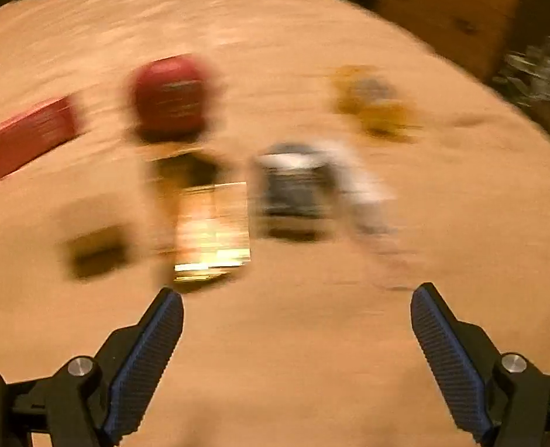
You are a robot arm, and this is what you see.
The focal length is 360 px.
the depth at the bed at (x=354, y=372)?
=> Roughly 17.9 cm from the viewpoint.
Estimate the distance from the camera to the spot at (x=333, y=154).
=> Around 26.3 cm.
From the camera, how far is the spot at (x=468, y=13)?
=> Roughly 103.6 cm from the viewpoint.
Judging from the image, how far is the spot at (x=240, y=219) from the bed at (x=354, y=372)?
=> About 12.2 cm, straight-line.
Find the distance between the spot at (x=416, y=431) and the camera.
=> 15.5 cm or so.
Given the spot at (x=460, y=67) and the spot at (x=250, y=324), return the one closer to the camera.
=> The spot at (x=250, y=324) is in front.
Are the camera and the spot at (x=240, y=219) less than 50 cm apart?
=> Yes.
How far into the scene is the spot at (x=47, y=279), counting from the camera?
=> It's about 19.3 cm away.
